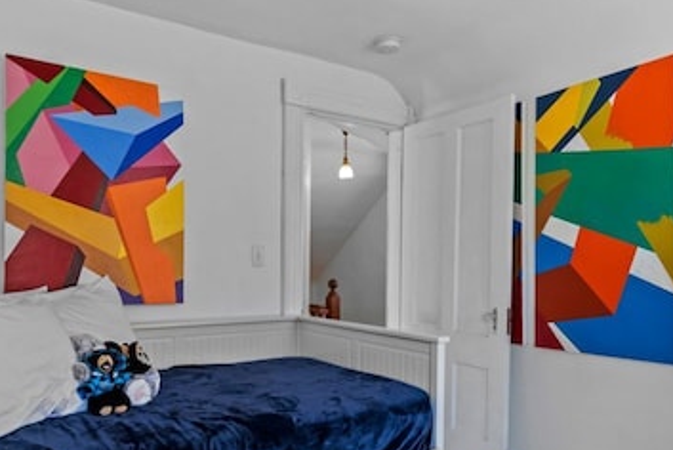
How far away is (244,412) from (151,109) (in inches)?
58.1

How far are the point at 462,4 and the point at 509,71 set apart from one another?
593 millimetres

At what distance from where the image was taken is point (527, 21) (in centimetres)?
268

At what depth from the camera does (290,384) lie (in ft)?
6.98

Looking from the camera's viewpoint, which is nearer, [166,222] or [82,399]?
[82,399]

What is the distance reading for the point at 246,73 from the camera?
2.87 m

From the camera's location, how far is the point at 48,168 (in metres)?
2.22

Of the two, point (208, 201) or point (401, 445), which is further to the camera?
point (208, 201)

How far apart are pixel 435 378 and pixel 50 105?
186 cm

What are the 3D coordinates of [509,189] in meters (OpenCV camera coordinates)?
(0.83, -0.16, 2.86)

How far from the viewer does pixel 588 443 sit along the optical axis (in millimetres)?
2599

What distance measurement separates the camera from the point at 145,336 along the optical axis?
2409 millimetres

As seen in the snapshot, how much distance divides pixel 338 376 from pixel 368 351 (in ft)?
0.66

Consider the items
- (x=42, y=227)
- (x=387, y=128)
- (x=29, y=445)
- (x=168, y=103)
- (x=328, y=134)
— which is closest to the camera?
(x=29, y=445)

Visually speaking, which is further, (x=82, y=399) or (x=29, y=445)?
(x=82, y=399)

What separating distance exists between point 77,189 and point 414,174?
1.90 m

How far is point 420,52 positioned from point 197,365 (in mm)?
1927

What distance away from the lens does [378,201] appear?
5.54 meters

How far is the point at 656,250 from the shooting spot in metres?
2.41

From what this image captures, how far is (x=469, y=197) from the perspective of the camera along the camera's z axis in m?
3.06

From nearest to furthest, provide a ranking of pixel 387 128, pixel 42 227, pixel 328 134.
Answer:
1. pixel 42 227
2. pixel 387 128
3. pixel 328 134

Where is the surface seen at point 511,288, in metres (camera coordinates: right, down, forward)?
(0.86, 0.33, 2.89)

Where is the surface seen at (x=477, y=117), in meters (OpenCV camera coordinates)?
(0.71, -0.54, 3.04)
